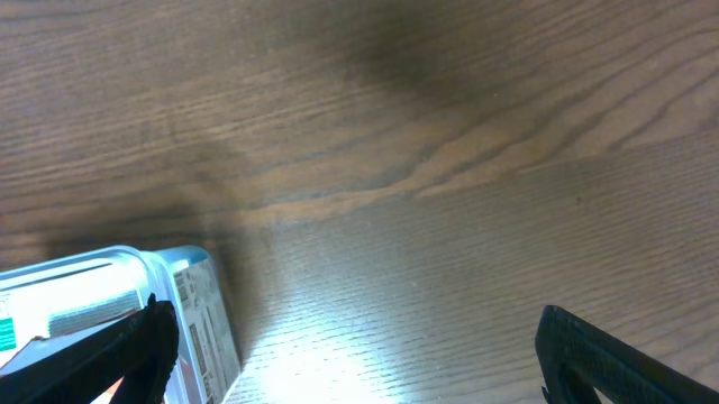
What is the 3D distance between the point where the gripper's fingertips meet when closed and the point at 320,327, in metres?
0.190

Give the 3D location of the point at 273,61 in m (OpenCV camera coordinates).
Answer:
(-0.062, -0.105, 0.274)

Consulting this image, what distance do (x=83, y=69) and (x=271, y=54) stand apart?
148mm

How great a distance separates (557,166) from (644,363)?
0.228 meters

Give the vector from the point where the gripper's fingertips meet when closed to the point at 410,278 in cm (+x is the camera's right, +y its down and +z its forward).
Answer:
(4.0, 2.3, 17.5)

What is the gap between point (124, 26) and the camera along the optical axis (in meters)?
0.279

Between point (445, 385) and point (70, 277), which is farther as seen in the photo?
point (445, 385)

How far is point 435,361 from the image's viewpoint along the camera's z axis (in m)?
0.269

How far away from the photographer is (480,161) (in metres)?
0.267

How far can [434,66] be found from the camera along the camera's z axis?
269 mm

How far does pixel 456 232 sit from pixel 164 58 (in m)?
0.258

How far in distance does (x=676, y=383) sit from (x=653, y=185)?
263 millimetres

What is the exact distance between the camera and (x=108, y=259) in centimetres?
18.9

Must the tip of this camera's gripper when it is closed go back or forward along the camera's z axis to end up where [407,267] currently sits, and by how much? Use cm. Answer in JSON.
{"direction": "forward", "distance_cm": 17.5}

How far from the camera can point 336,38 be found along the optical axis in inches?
10.70

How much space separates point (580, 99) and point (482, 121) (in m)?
0.073

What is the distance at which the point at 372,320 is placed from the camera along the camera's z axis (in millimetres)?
271

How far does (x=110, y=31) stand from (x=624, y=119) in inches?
15.42

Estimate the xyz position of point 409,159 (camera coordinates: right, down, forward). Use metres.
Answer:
(0.039, -0.030, 0.270)

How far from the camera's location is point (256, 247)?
27.5 cm

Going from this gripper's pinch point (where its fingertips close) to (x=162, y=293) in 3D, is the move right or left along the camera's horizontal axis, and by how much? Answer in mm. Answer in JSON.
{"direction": "left", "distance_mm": 104}

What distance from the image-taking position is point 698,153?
26.0cm

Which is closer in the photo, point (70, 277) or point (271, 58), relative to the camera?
point (70, 277)

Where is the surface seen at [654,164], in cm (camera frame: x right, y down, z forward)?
(21.6, -2.6, 26.1)

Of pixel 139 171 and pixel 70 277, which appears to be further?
pixel 139 171
